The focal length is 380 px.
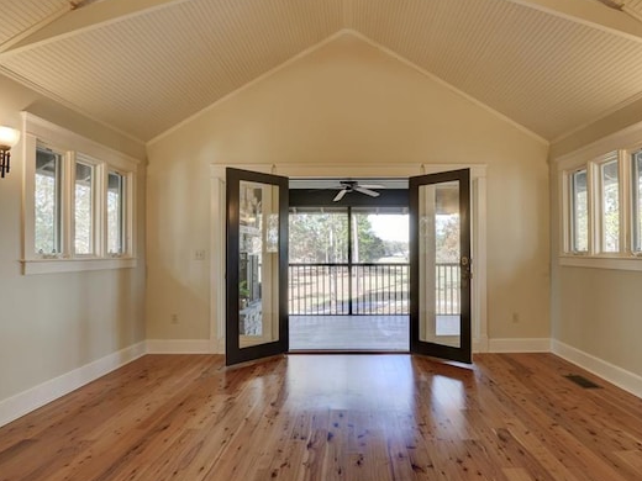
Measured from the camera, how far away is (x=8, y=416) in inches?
106

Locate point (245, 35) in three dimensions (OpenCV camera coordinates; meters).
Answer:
(-0.68, -1.88, 3.57)

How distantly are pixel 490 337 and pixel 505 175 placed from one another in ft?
5.98

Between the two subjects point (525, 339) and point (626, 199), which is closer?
point (626, 199)

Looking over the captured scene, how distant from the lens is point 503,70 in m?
3.44

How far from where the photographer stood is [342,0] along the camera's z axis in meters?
3.73

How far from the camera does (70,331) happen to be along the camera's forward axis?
10.9ft

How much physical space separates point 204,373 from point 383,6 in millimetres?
3855

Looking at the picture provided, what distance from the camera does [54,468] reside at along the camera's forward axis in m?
2.12

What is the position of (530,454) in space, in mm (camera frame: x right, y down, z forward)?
(1172, 1198, 2036)

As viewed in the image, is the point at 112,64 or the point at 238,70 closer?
the point at 112,64

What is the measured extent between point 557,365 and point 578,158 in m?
2.06

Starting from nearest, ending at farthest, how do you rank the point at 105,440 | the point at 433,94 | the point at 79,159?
the point at 105,440 < the point at 79,159 < the point at 433,94

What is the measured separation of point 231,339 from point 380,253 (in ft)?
14.2

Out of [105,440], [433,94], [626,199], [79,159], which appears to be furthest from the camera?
[433,94]

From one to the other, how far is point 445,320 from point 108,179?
3713 millimetres

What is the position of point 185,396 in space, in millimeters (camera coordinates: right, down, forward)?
(-1061, 1240, 3094)

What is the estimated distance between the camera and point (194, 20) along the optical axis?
3.10 meters

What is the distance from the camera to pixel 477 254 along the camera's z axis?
414 cm

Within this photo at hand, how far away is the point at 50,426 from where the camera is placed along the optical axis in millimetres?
2635

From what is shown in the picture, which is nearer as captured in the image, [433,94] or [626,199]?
[626,199]

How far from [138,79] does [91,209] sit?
1.29 metres

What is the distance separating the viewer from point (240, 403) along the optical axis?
2909mm
